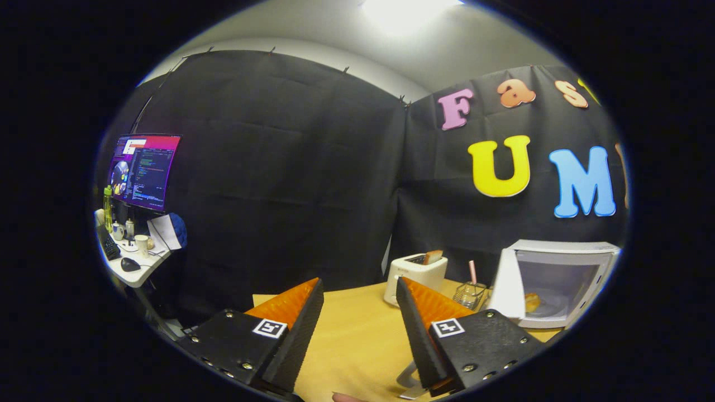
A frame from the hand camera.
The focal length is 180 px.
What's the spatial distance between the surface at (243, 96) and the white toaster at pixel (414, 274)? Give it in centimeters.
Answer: 113.4
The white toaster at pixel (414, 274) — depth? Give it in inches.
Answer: 16.8
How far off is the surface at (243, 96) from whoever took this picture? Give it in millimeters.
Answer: 607
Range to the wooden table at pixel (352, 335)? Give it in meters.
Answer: 0.324
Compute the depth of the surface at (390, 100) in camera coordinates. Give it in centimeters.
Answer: 108.2
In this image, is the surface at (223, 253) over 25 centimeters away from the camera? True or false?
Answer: true
